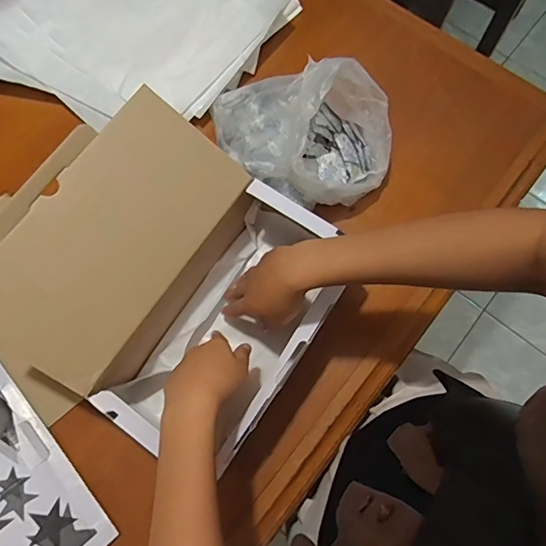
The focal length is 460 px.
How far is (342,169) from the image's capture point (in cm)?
56.8

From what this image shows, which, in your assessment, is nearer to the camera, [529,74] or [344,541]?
[344,541]

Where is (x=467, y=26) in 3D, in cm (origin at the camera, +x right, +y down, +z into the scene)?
(65.0, -82.4, 150.9)

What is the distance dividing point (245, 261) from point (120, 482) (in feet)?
0.947

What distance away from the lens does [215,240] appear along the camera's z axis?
544mm

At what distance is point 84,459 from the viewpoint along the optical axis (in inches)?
20.28

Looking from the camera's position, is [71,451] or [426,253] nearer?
[426,253]

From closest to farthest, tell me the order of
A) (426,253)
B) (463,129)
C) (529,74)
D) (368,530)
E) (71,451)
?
(368,530), (426,253), (71,451), (463,129), (529,74)

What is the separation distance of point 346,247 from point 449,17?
1.501 m

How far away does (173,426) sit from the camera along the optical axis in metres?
0.350

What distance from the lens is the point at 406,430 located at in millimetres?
386

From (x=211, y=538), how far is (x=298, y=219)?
29.6cm

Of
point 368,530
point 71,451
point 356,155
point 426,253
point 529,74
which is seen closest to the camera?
point 368,530

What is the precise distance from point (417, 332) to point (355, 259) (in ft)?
0.948

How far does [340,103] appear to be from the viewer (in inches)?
22.47

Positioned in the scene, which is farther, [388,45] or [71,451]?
[388,45]

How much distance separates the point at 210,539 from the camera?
12.24 inches

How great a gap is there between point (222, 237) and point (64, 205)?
0.591 ft

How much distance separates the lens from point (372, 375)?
1.766 feet

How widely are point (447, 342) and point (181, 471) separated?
1.053m

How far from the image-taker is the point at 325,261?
0.399 metres

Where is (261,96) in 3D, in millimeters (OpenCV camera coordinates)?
(-14, -210, 537)

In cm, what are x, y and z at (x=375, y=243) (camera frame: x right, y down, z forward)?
(8.5, -2.5, 38.0)
